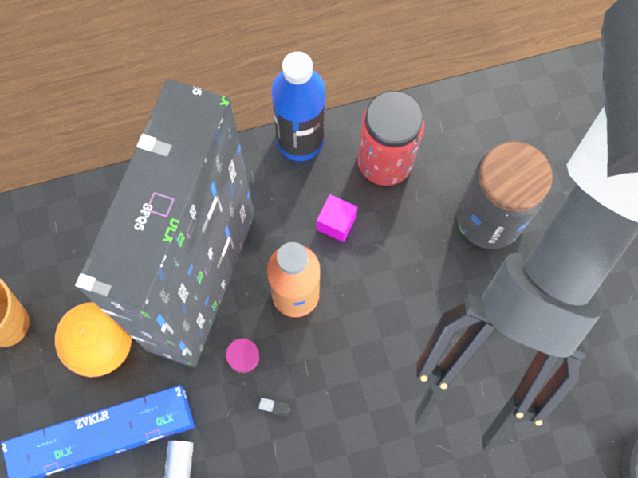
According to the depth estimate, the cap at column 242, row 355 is 950 millimetres from the camera.
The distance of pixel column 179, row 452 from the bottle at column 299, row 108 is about 386 millimetres.
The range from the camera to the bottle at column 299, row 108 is 907 millimetres.
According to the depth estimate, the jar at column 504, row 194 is 872 millimetres from the camera.
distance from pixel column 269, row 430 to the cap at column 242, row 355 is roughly 87 millimetres
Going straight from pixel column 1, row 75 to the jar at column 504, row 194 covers 1301 millimetres.
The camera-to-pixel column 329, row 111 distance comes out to 1057 millimetres.
